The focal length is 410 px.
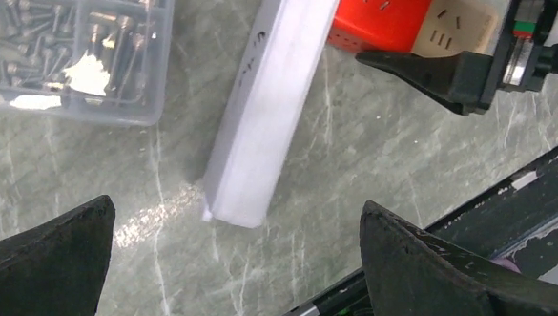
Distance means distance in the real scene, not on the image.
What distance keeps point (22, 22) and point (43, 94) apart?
4.3 centimetres

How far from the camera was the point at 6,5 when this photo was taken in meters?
0.221

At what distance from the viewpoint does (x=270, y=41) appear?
0.708 ft

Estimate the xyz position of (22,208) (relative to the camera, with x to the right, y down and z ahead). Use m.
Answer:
(-0.171, 0.034, 0.263)

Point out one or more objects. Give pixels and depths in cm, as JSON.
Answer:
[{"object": "strip", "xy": [270, 110], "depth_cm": 22.2}]

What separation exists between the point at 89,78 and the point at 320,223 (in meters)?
0.208

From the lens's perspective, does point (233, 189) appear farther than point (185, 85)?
No

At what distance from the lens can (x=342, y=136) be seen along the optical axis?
1.089 ft

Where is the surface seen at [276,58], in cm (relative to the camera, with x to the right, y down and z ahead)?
(-0.2, -5.2, 21.7)

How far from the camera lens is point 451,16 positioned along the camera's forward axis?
0.892ft

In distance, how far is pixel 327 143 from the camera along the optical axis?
0.329m

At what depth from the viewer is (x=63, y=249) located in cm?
10.4

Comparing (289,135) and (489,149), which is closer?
(289,135)

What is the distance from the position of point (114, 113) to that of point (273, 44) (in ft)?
0.319

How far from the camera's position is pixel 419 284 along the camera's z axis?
0.097 meters

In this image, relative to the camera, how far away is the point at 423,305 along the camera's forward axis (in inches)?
3.71

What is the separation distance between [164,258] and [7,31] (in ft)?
0.597

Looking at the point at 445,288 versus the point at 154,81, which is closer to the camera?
the point at 445,288
